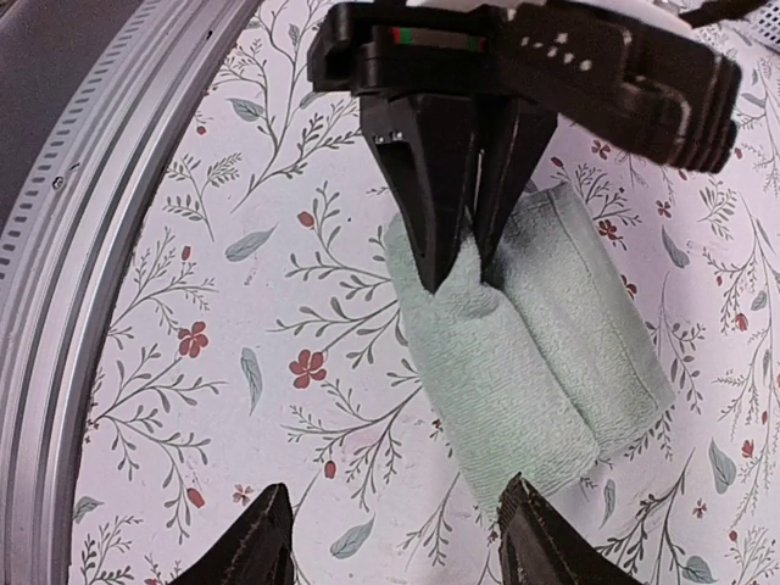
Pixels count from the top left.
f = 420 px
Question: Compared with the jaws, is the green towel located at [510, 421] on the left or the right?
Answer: right

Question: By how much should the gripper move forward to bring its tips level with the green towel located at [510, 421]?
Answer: roughly 4.2 centimeters

